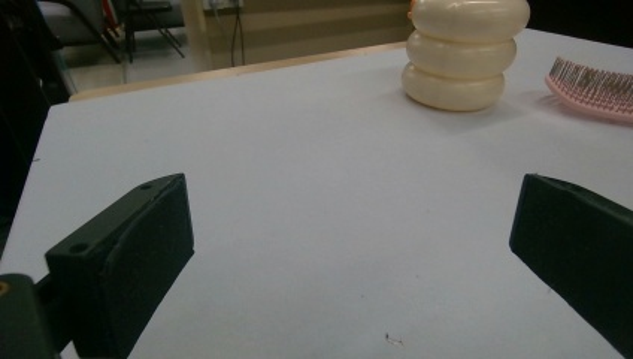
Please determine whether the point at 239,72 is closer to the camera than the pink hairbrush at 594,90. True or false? False
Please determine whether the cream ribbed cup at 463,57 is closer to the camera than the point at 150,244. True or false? False
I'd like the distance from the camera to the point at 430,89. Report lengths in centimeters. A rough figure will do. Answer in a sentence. Relative to the camera, the point at 430,89 sits at a depth of 32 centimeters.
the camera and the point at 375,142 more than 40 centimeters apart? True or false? False
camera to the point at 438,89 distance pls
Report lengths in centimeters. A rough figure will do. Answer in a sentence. The range from the camera to the point at 438,89 is 31 centimeters.
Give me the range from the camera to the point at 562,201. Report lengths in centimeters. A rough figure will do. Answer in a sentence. The point at 562,201 sits 8 centimeters from the camera.
